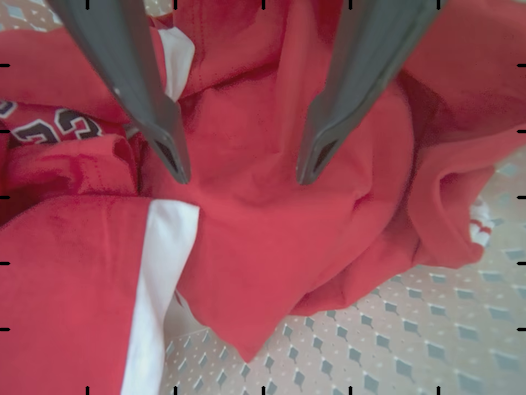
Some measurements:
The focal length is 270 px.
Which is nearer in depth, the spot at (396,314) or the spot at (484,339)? The spot at (484,339).
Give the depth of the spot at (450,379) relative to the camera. About 9.3 cm.
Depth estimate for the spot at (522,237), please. About 11.7 cm.
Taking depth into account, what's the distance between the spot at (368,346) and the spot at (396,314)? About 2.2 cm.
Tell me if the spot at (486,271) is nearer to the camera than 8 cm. No.
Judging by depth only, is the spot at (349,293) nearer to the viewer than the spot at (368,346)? No.
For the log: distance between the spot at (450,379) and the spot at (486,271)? About 5.4 cm.
